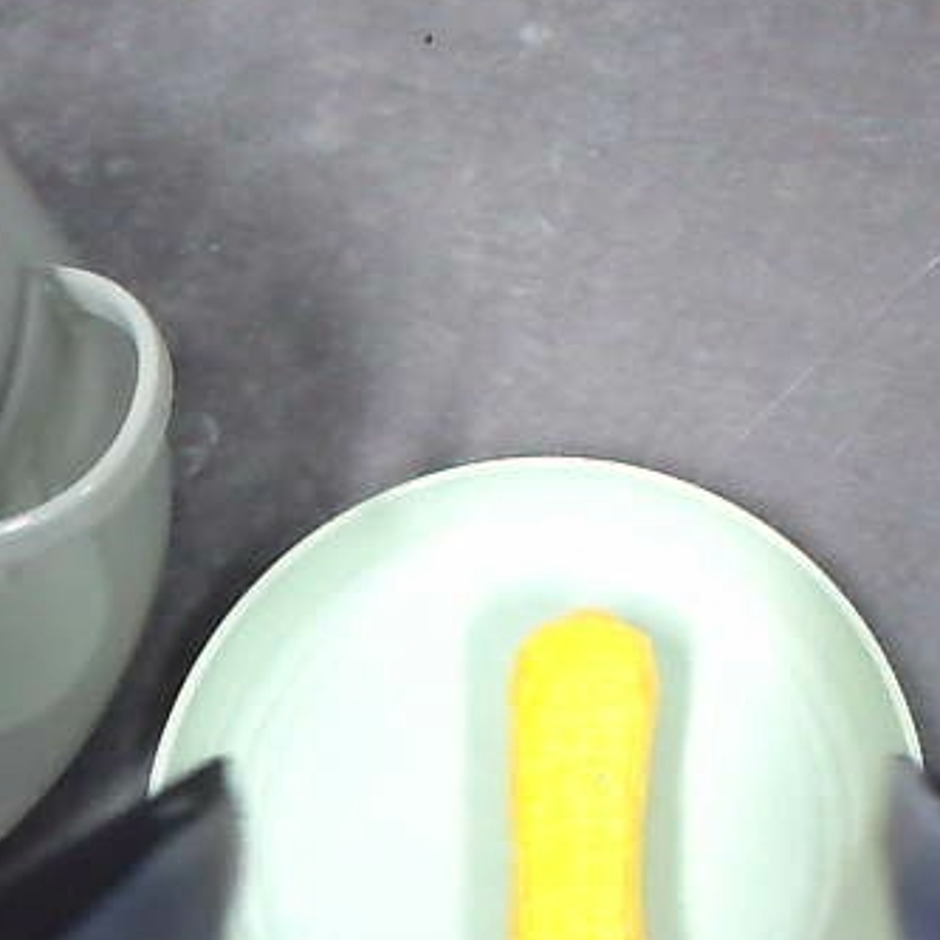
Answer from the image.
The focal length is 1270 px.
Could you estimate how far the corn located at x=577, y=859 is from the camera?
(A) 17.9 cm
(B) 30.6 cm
(B)
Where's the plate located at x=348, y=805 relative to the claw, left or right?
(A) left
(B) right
(A)
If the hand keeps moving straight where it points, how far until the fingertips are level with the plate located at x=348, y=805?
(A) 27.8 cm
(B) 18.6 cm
(B)
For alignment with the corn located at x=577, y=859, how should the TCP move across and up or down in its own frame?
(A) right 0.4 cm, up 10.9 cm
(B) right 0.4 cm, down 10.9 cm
(B)
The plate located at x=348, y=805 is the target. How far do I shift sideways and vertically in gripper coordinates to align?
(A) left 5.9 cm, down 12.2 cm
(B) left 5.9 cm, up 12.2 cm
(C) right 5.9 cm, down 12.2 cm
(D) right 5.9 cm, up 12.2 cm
(A)
